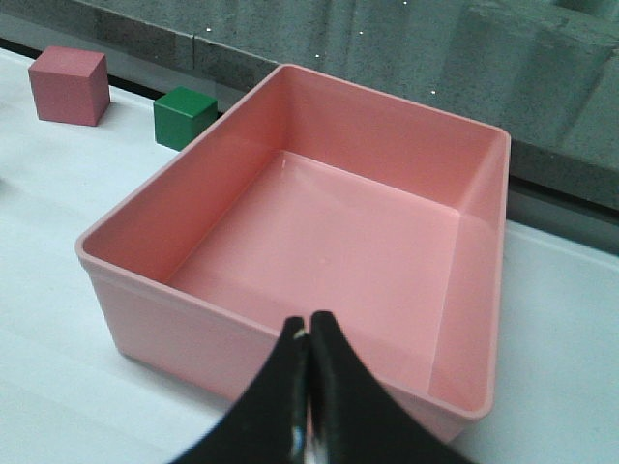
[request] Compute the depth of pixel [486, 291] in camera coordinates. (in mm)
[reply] 315
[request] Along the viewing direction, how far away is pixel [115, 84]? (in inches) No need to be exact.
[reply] 24
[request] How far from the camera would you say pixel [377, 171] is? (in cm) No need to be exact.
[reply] 52
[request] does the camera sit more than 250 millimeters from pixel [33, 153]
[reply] Yep
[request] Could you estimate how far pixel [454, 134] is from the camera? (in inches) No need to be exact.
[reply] 18
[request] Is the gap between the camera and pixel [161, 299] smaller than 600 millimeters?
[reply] Yep
